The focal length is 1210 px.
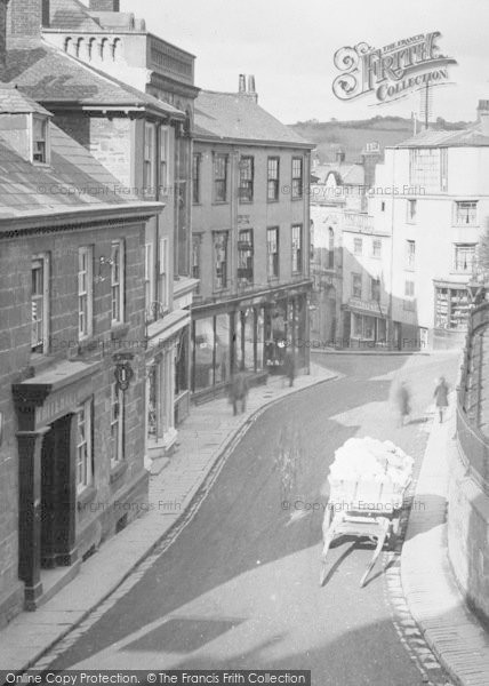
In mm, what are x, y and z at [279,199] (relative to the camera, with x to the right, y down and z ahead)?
(1430, -5884, 49531)

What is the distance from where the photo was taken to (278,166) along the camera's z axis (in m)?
49.4

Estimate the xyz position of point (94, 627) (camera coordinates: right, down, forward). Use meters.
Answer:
(-2.43, 4.59, 19.53)

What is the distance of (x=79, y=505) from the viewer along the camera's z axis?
22969 millimetres

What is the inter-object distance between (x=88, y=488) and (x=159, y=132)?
10.5m

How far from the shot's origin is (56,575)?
2159 cm

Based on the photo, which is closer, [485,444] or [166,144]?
[485,444]

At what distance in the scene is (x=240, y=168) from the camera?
151ft

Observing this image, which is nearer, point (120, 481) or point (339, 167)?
point (120, 481)

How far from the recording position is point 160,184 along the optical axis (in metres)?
31.0

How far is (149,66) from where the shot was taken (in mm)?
31547

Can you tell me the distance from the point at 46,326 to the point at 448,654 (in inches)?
349

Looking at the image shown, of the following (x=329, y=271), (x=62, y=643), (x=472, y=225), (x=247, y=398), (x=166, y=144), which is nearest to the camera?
(x=62, y=643)

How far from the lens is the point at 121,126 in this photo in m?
27.7

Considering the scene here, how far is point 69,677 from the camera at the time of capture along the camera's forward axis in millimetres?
17203

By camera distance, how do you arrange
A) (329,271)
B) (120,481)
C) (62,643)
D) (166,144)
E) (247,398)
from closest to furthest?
1. (62,643)
2. (120,481)
3. (166,144)
4. (247,398)
5. (329,271)

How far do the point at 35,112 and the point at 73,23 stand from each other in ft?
49.4

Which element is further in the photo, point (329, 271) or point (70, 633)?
point (329, 271)

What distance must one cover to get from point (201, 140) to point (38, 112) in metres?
20.3

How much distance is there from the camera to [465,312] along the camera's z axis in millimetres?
59719

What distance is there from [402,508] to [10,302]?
33.5ft

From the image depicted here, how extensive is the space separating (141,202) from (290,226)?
25.2 meters

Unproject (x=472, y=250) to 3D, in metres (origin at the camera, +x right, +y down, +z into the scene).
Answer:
(11.31, -4.56, 59.91)
